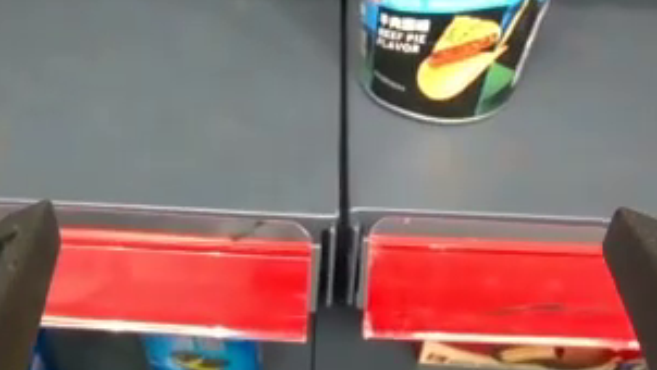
**Depth check: is the surface at (240, 251) in front of the surface at (621, 103) from the camera's point of view?
A) Yes B) No**
A

**What's the range from the camera to the surface at (120, 247)?
A) 76 millimetres B) 137 millimetres C) 43 millimetres D) 245 millimetres**
D

**Find the distance between the surface at (96, 149) and the camera.
A) 1190 millimetres B) 281 millimetres C) 2449 millimetres D) 578 millimetres**
B

